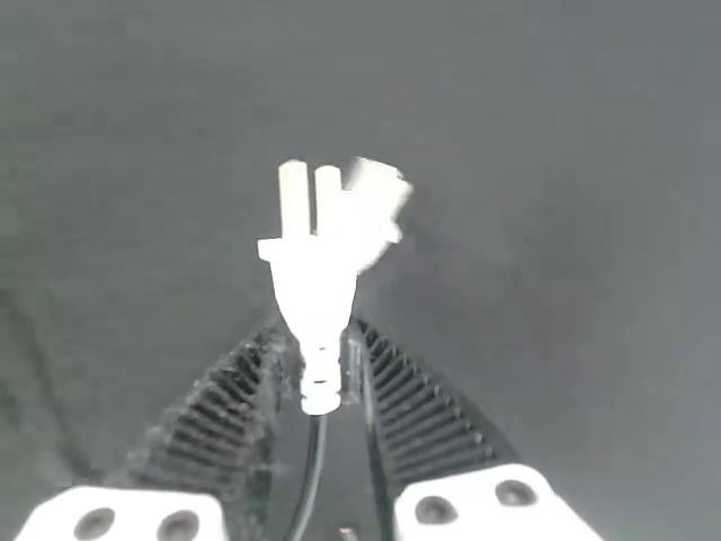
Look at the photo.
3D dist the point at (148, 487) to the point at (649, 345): 23.0 centimetres
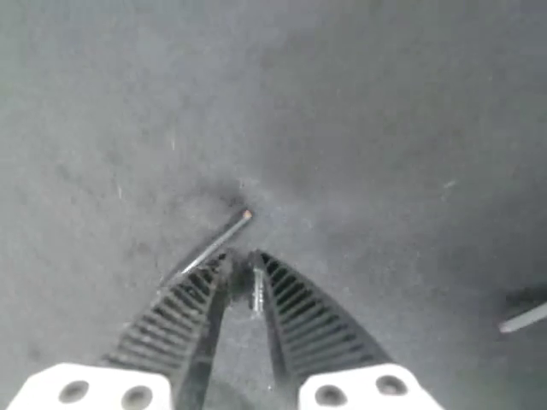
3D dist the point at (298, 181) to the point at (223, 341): 7.9 centimetres
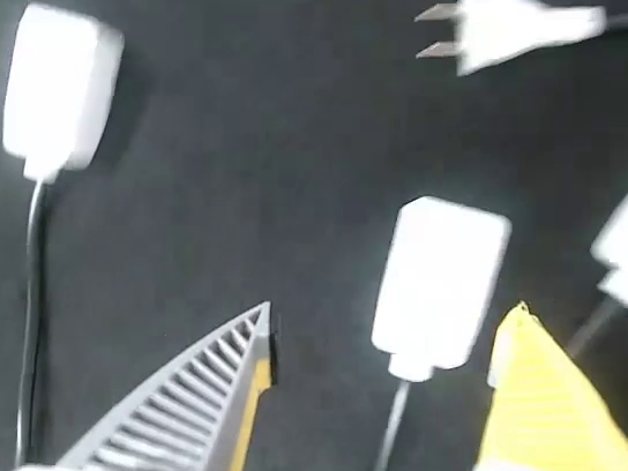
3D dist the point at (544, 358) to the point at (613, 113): 11.2 centimetres
